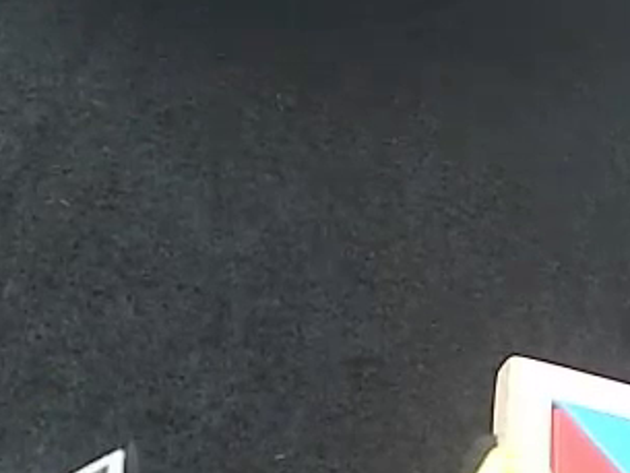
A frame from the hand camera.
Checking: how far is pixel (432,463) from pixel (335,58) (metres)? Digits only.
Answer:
0.134
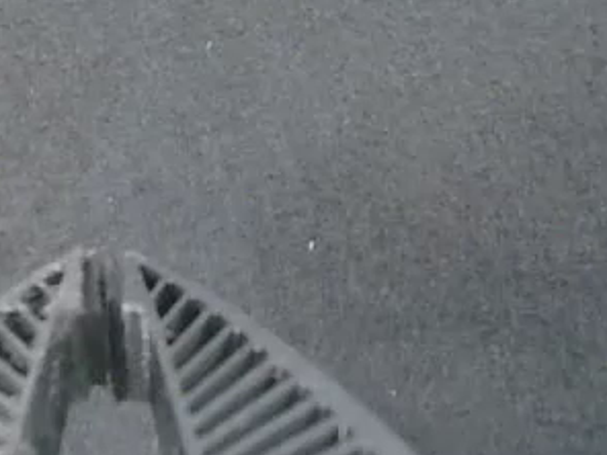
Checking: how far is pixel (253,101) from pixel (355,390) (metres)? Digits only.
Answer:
0.061
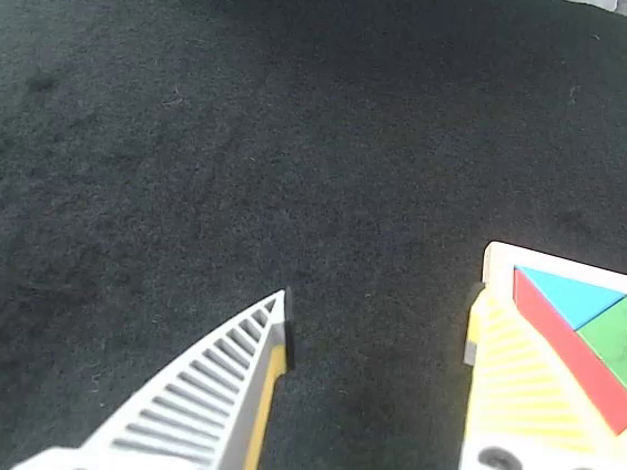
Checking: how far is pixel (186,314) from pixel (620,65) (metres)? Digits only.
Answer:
0.307
